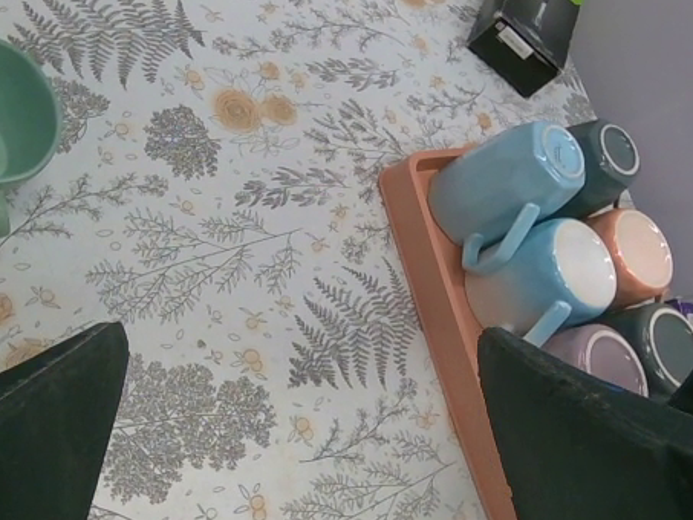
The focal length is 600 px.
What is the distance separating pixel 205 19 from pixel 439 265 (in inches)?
11.14

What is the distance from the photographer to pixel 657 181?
761mm

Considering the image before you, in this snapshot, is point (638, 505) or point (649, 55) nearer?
point (638, 505)

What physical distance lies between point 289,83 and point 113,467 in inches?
13.42

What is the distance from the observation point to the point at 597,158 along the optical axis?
50.4 cm

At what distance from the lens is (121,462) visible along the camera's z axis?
1.141 feet

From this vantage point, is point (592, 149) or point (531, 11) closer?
point (592, 149)

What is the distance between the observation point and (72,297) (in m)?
0.365

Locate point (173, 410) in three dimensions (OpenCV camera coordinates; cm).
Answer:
(-11.0, 9.6, 37.5)

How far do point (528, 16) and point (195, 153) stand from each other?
0.426m

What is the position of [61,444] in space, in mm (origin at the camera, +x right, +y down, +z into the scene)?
(-53, 35, 108)

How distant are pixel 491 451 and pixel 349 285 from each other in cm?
16.9

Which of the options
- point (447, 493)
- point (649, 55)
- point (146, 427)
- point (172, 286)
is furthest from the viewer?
point (649, 55)

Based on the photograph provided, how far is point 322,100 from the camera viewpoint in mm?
535

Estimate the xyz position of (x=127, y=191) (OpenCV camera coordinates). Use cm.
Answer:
(-15.2, -4.7, 40.8)

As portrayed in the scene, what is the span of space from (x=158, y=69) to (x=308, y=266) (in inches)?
7.56

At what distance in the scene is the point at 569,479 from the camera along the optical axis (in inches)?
3.96

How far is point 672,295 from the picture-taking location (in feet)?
2.494

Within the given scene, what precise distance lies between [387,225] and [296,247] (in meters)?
0.097

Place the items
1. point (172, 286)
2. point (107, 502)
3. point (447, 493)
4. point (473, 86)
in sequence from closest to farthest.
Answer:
point (107, 502), point (172, 286), point (447, 493), point (473, 86)

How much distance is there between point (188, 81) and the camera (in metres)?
0.467

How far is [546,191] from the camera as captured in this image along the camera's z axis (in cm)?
46.5

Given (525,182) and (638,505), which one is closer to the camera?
(638,505)
